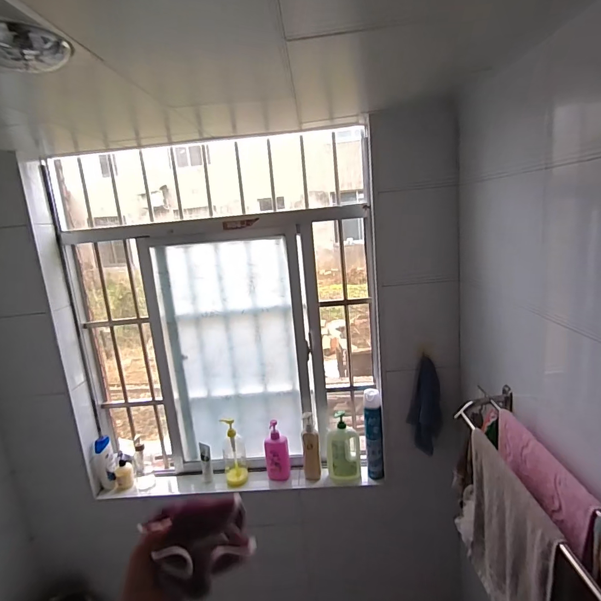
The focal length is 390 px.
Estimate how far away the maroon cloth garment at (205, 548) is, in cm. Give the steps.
Edge pixels: (155, 570), (254, 538)
Actual size: about 13.5 cm
Size in the image = sqrt((254 - 155)^2 + (570 - 538)^2) = 104 px
Distance from the camera = focal length * actual size / size in the image = 390 * 13.5 / 104 = 50.6 cm
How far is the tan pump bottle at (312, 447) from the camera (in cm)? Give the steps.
Edge pixels: (308, 411), (313, 482)
Actual size: about 27.3 cm
Size in the image = sqrt((313 - 308)^2 + (482 - 411)^2) = 71 px
Distance from the camera = focal length * actual size / size in the image = 390 * 27.3 / 71 = 150.0 cm
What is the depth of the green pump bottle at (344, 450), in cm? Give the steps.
Edge pixels: (342, 411), (344, 482)
Actual size: about 27.3 cm
Size in the image = sqrt((344 - 342)^2 + (482 - 411)^2) = 71 px
Distance from the camera = focal length * actual size / size in the image = 390 * 27.3 / 71 = 150.0 cm
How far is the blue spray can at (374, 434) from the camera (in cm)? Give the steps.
Edge pixels: (371, 388), (375, 480)
Actual size: about 35.0 cm
Size in the image = sqrt((375 - 371)^2 + (480 - 388)^2) = 92 px
Distance from the camera = focal length * actual size / size in the image = 390 * 35.0 / 92 = 148.4 cm
